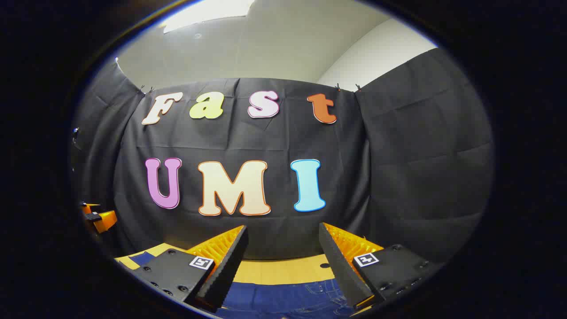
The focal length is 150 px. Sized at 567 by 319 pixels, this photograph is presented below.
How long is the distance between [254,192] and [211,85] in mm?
825

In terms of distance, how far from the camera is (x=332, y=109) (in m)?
0.857

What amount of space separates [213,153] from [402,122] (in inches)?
41.65

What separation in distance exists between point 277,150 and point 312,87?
0.609m

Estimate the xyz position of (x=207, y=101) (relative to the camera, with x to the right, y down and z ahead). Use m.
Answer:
(-0.456, -0.418, 0.684)

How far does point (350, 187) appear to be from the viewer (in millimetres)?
736

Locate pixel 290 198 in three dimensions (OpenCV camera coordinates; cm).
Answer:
(2.9, 19.0, 65.2)

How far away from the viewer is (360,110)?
914mm

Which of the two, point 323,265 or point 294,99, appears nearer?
point 323,265

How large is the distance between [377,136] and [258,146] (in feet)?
2.461

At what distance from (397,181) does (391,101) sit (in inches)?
22.63

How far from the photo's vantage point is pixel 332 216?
671 millimetres

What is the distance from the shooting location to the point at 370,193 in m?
0.778

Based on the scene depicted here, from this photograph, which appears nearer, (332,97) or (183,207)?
(183,207)

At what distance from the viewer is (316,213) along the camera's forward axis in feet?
2.151

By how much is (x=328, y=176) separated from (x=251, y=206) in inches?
16.57

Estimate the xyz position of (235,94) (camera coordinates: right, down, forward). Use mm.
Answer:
(-294, -475, 733)

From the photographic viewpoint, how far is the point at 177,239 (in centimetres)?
50.3

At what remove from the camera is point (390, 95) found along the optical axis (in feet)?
2.103

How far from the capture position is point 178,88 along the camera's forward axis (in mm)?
658

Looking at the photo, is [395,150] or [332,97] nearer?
[395,150]
